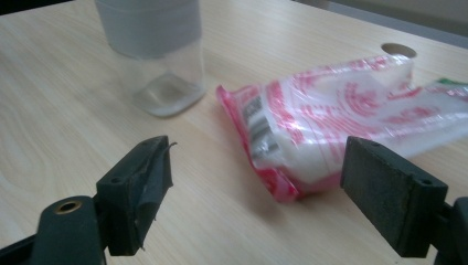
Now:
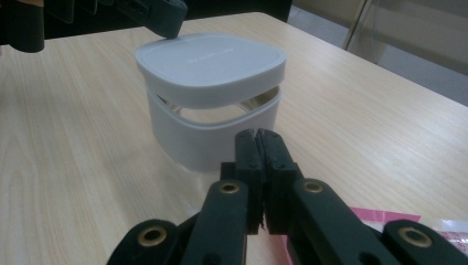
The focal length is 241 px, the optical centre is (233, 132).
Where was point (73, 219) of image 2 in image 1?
[58, 132]
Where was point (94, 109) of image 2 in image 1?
[54, 64]
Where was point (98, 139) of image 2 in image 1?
[64, 83]
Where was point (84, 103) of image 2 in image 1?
[42, 61]
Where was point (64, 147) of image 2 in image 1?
[34, 92]
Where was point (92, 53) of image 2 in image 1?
[37, 24]
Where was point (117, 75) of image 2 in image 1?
[68, 38]
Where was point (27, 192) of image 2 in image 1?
[11, 124]
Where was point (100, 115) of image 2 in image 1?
[61, 67]
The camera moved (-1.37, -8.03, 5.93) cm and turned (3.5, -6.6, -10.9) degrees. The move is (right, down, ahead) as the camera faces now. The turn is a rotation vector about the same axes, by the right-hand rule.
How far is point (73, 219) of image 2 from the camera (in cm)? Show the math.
Match in image 1: (58, 132)
Lens distortion: small
Corrected for the turn = (58, 132) rotated by (-3.5, 6.6, 10.9) degrees = (99, 118)
Parallax in y = 118 − 219 = -101 px
Pixels from centre = 118 − 132 = -14 px
Depth = (focal length × move down − pixels from centre × move ahead) / parallax = (241 × (-8.03) − (-14) × 5.93) / (-101) = (-1935.23 − (-83.02)) / (-101) = -1852.21 / (-101) = 18.3 cm
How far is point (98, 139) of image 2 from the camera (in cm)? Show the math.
Match in image 1: (64, 83)
Lens distortion: small
Corrected for the turn = (64, 83) rotated by (-3.5, 6.6, 10.9) degrees = (114, 75)
Parallax in y = 75 − 139 = -64 px
Pixels from centre = 75 − 132 = -57 px
Depth = (focal length × move down − pixels from centre × move ahead) / parallax = (241 × (-8.03) − (-57) × 5.93) / (-64) = (-1935.23 − (-338.01)) / (-64) = -1597.22 / (-64) = 25.0 cm
